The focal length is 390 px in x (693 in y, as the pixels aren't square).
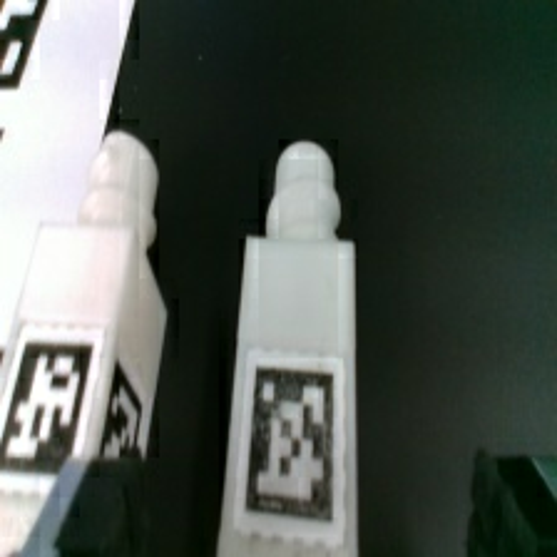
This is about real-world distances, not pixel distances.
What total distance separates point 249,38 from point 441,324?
108mm

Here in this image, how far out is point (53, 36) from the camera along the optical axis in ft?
0.616

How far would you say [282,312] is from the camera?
0.101 metres

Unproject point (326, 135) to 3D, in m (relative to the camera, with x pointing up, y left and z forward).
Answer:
(0.031, -0.018, 0.159)

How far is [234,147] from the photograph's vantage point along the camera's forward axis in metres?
0.159

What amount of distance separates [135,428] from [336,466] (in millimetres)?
62

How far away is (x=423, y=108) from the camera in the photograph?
0.160 metres

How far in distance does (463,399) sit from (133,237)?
0.104 m

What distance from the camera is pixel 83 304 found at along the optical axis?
0.346ft

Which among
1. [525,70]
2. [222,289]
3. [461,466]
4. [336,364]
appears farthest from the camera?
[525,70]

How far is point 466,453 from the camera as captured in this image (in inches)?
4.65

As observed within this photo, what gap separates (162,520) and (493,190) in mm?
131

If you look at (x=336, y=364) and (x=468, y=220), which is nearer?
(x=336, y=364)

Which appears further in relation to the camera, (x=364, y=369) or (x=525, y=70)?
(x=525, y=70)

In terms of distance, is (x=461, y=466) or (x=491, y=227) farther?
(x=491, y=227)

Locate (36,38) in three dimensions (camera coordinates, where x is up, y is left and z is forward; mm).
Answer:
(63, 118, 188)

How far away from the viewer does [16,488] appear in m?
0.092

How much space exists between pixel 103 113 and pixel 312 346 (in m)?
0.122

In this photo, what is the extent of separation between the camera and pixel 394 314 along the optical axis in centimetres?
13.3

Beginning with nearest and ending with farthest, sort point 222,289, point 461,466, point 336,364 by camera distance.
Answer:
point 336,364
point 461,466
point 222,289

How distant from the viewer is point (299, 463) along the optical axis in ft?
0.291

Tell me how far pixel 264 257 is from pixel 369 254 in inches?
1.96

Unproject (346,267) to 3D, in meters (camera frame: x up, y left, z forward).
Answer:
(0.001, -0.017, 0.103)
